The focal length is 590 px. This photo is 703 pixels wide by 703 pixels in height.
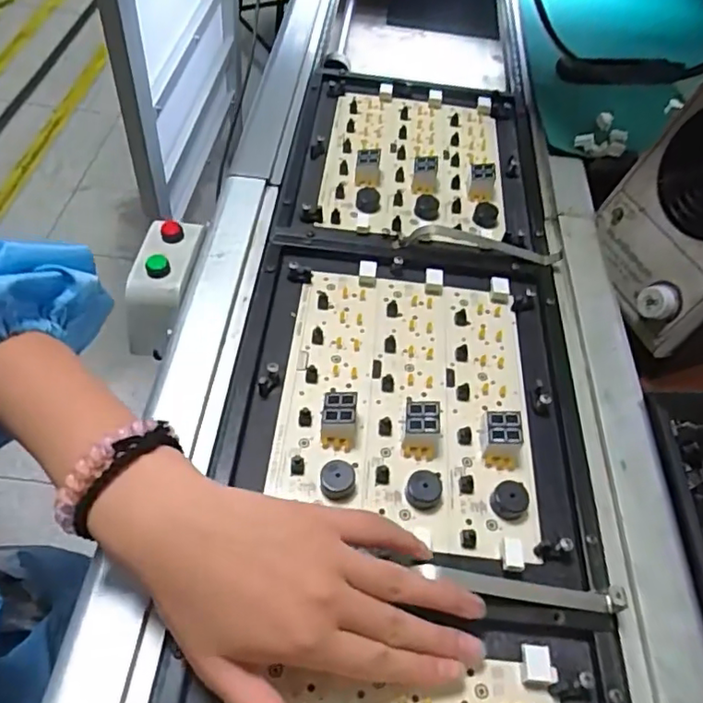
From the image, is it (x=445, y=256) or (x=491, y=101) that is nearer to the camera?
(x=445, y=256)

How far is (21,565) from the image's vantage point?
466mm

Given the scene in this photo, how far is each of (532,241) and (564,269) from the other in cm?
3.8

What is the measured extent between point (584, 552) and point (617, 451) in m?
0.08

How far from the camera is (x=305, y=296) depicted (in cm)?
45.9

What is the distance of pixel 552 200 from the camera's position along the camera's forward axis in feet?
1.81

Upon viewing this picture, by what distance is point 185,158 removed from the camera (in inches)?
49.99

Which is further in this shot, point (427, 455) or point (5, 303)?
point (427, 455)

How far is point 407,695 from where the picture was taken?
0.30 metres

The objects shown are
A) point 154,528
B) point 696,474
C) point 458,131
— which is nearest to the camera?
point 154,528

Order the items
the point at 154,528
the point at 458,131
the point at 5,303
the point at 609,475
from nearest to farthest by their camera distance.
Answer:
the point at 154,528
the point at 5,303
the point at 609,475
the point at 458,131

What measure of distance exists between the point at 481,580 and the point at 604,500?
105mm

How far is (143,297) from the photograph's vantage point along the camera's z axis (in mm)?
438

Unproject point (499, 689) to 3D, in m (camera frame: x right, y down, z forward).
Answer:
(0.076, 0.174, 0.305)

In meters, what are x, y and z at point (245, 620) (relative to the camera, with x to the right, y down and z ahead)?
(-0.046, 0.116, 0.256)

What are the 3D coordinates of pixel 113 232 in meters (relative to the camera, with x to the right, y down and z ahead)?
(-0.626, -0.314, 1.554)

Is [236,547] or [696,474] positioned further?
[696,474]

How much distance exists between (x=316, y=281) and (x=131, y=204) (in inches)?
49.78

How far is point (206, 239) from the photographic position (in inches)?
18.75

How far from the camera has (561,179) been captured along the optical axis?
0.57m

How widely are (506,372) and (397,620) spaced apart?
0.20m

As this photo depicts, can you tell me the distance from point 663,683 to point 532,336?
23.6 centimetres

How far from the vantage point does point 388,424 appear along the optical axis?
0.39 metres
